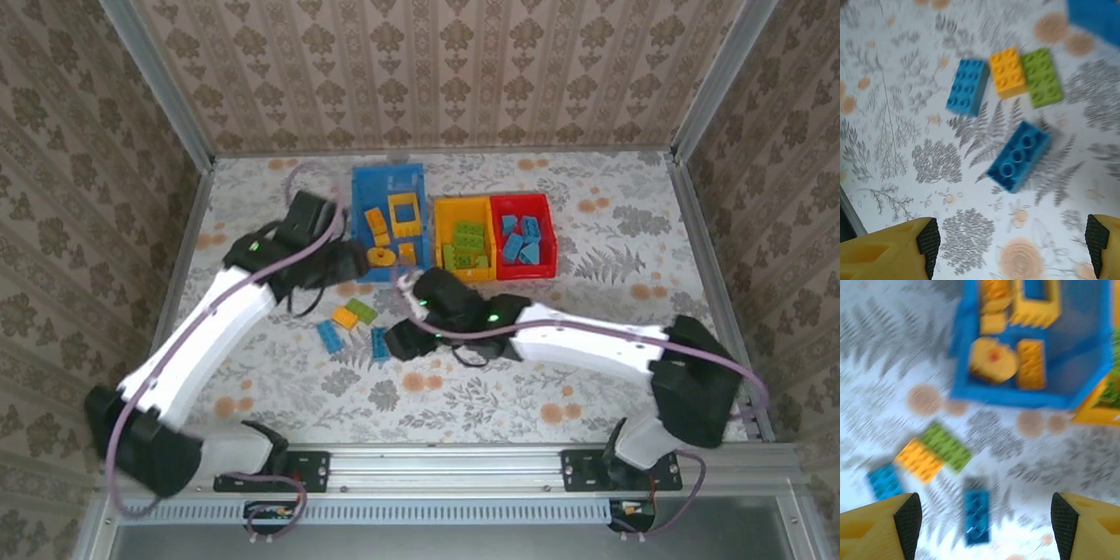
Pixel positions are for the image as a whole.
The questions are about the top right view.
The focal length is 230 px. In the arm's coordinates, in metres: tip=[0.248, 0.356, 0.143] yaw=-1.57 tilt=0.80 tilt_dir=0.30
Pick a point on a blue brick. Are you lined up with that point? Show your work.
Blue brick: at (1018, 156)
Going straight down, the gripper lands at: (1051, 219)
Error right in the picture ~ -0.025 m
Error up in the picture ~ 0.057 m
Picture right, in the arm's axes = (cos(yaw), sin(yaw)) = (cos(-1.57), sin(-1.57)) = (0.001, -1.000)
Picture up, in the arm's axes = (-sin(yaw), cos(yaw)) = (1.000, 0.001)
Move = error right * picture right + error up * picture up = -0.025 * (0.001, -1.000) + 0.057 * (1.000, 0.001) = (0.057, 0.025) m
Target = tip + move = (0.248, 0.356) + (0.057, 0.025) = (0.305, 0.381) m
Length of the move = sqrt(0.057**2 + 0.025**2) = 0.062 m
Lined up (within 0.02 m)? 0.062 >= 0.02, so no
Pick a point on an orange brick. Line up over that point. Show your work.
Orange brick: at (1008, 71)
Going straight down, the gripper lands at: (1051, 219)
Error right in the picture ~ -0.032 m
Error up in the picture ~ 0.148 m
Picture right, in the arm's axes = (cos(yaw), sin(yaw)) = (cos(-1.57), sin(-1.57)) = (0.001, -1.000)
Picture up, in the arm's axes = (-sin(yaw), cos(yaw)) = (1.000, 0.001)
Move = error right * picture right + error up * picture up = -0.032 * (0.001, -1.000) + 0.148 * (1.000, 0.001) = (0.148, 0.032) m
Target = tip + move = (0.248, 0.356) + (0.148, 0.032) = (0.396, 0.388) m
Length of the move = sqrt(0.148**2 + 0.032**2) = 0.151 m
Lined up already (within 0.02 m)? 0.151 >= 0.02, so no
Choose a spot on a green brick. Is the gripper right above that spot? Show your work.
Green brick: at (1042, 77)
Going straight down, the gripper lands at: (1051, 219)
Error right in the picture ~ 0.002 m
Error up in the picture ~ 0.141 m
Picture right, in the arm's axes = (cos(yaw), sin(yaw)) = (cos(-1.57), sin(-1.57)) = (0.001, -1.000)
Picture up, in the arm's axes = (-sin(yaw), cos(yaw)) = (1.000, 0.001)
Move = error right * picture right + error up * picture up = 0.002 * (0.001, -1.000) + 0.141 * (1.000, 0.001) = (0.141, -0.002) m
Target = tip + move = (0.248, 0.356) + (0.141, -0.002) = (0.389, 0.354) m
Length of the move = sqrt(0.141**2 + (-0.002)**2) = 0.141 m
Lined up (within 0.02 m)? 0.141 >= 0.02, so no
